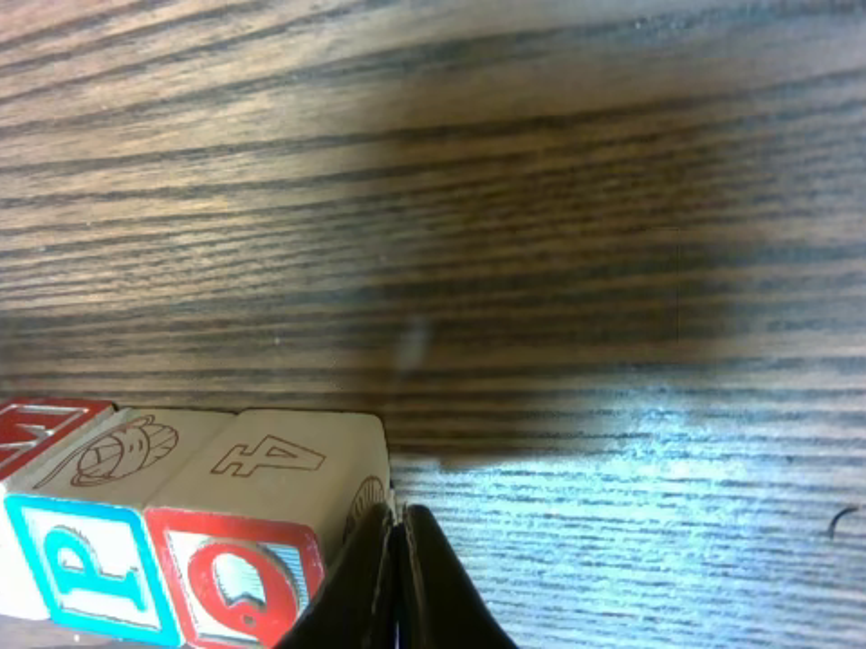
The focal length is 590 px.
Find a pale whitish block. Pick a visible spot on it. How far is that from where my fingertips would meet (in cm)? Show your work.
Where the fingertips would meet: pixel (394, 537), depth ≈ 9.5 cm
Pale whitish block: pixel (253, 512), depth ≈ 8.4 cm
Forward = object depth − fingertip depth = 8.4 − 9.5 = -1.1 cm
Right of the fingertips ≈ -2.0 cm
Down from the fingertips ≈ -0.7 cm
Straight-line distance = √(forward² + right² + down²) = √((-1.1)² + (-2.0)² + (-0.7)²) = 2.4 cm
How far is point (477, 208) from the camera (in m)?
0.088
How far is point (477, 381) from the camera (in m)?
0.099
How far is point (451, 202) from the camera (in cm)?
8.9
